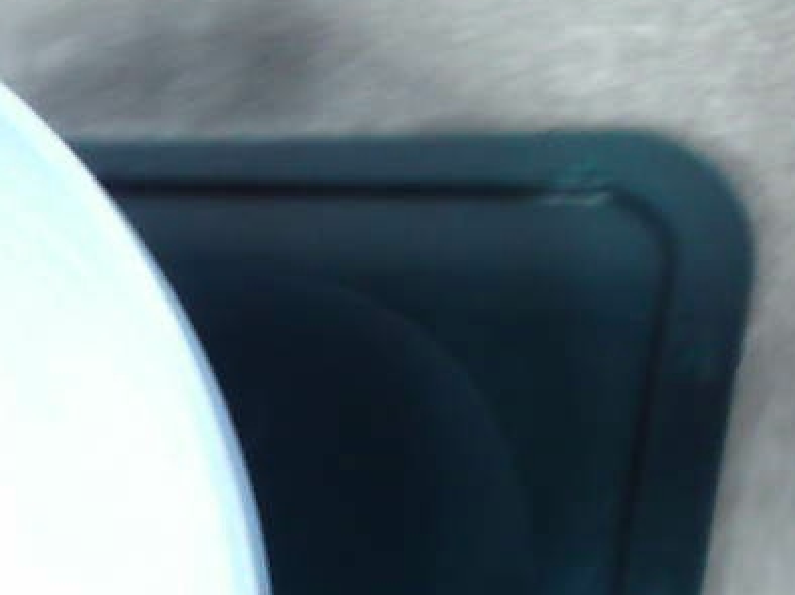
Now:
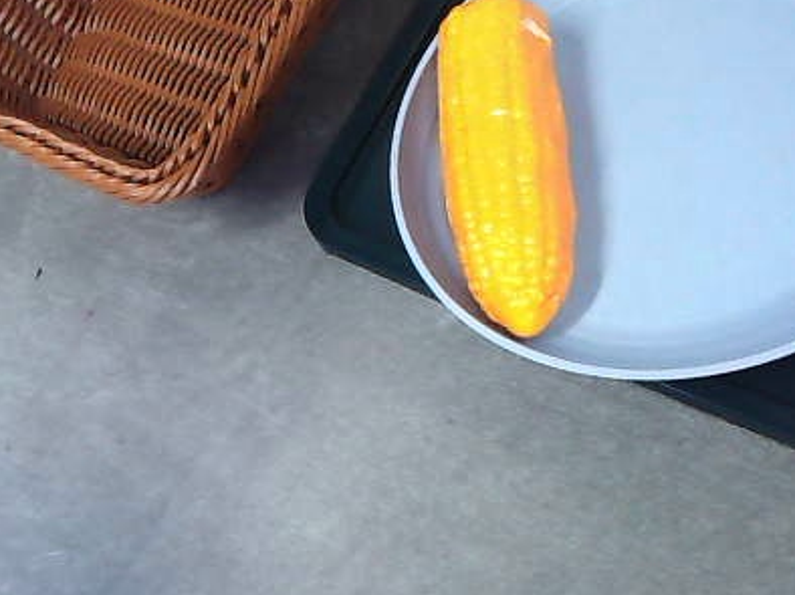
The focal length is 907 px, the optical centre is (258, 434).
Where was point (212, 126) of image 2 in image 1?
out of view
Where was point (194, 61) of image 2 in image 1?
out of view
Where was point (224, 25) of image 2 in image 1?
out of view
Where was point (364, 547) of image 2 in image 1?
out of view
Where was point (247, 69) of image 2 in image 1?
out of view
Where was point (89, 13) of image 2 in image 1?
out of view
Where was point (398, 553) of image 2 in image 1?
out of view
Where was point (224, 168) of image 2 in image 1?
out of view
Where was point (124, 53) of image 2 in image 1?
out of view
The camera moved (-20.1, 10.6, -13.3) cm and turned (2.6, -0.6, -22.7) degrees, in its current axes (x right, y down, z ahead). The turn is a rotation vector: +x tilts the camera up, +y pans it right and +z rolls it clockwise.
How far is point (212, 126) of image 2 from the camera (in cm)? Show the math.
In image 1: out of view, so can't triangulate
Depth: about 36.8 cm
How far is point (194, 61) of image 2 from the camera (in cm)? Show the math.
In image 1: out of view, so can't triangulate
Depth: about 44.4 cm
